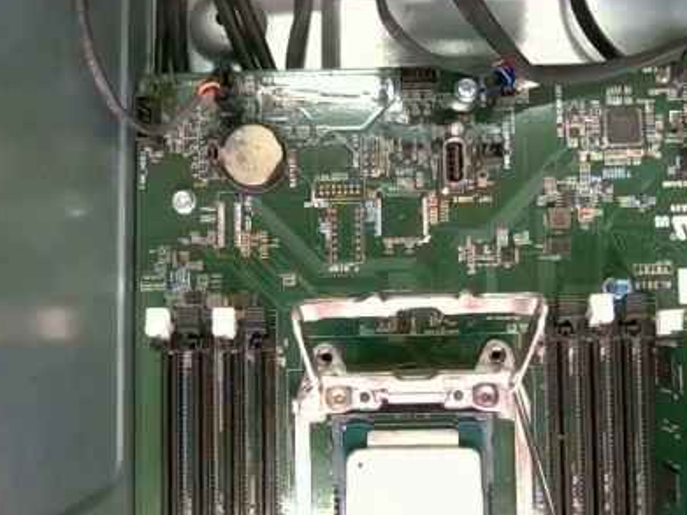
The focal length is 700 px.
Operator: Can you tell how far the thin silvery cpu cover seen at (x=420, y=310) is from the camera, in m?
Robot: Roughly 0.226 metres from the viewpoint.
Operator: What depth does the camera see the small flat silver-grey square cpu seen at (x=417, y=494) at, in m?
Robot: About 0.213 metres.
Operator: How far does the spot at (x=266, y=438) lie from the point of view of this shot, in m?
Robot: It's roughly 0.222 metres from the lens.
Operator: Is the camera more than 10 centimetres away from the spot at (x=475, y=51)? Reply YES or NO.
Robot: YES
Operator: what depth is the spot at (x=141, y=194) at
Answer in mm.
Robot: Somewhere near 235 millimetres.
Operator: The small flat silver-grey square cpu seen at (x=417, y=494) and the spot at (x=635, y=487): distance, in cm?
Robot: That's roughly 6.9 centimetres.
